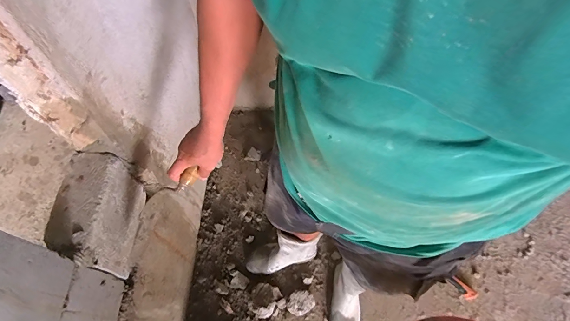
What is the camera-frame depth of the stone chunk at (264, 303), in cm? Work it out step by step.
Opposite edges: (264, 282), (264, 319)
True size across the line of sight ≈ 13.4 cm
Apparent size = 319 - 282 = 37 px
Focal length ≈ 310 px
Distance from the camera = focal length × true size / apparent size = 310 × 13.4 / 37 = 112.3 cm
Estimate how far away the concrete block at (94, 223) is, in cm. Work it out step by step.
Opposite edges: (114, 154), (78, 263)
True size across the line of sight ≈ 24.7 cm
Apparent size = √((114 - 78)² + (263 - 154)²) = 115 px
Distance from the camera = focal length × true size / apparent size = 310 × 24.7 / 115 = 66.6 cm
